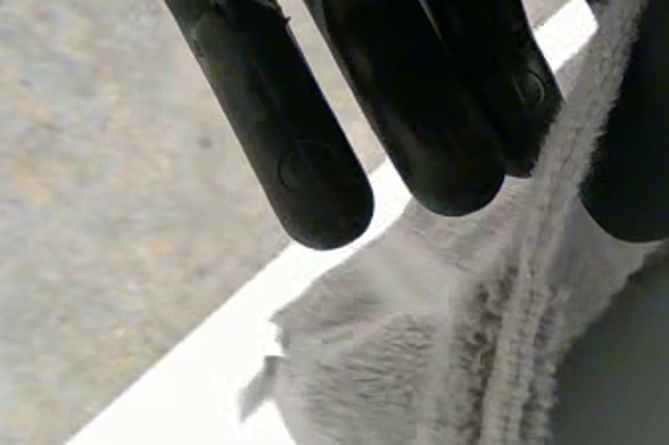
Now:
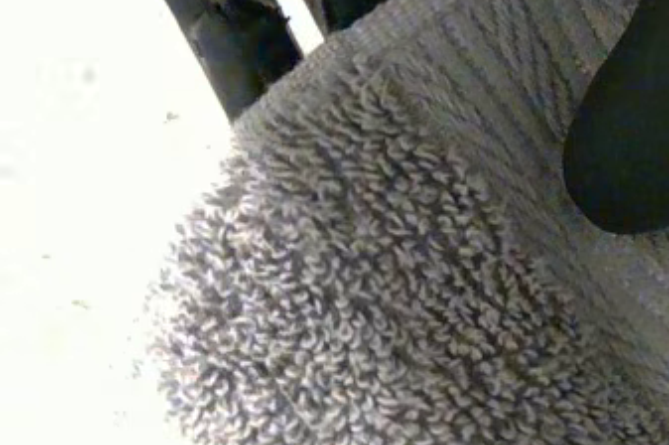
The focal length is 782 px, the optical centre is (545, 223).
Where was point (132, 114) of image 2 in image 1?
out of view
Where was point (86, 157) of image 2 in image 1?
[68, 2]
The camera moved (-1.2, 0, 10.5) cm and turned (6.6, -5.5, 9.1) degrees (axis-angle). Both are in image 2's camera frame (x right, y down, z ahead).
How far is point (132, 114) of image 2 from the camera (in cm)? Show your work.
In image 1: out of view, so can't triangulate
Depth by eye ≈ 47.6 cm
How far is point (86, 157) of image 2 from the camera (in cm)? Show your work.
In image 1: (68, 2)
Lens distortion: small
With the camera's turn undone = (68, 2) rotated by (-6.6, 5.5, -9.1) degrees = (154, 171)
Parallax in x = 154 − 86 = 68 px
Pixels from centre = 154 − 545 = -391 px
Depth = (focal length × move right − pixels from centre × move ahead) ÷ parallax = (782 × (-1.2) − (-391) × 10.5) ÷ 68 = (-938.4 − (-4105.5)) ÷ 68 = 3167.1 ÷ 68 = 46.6 cm
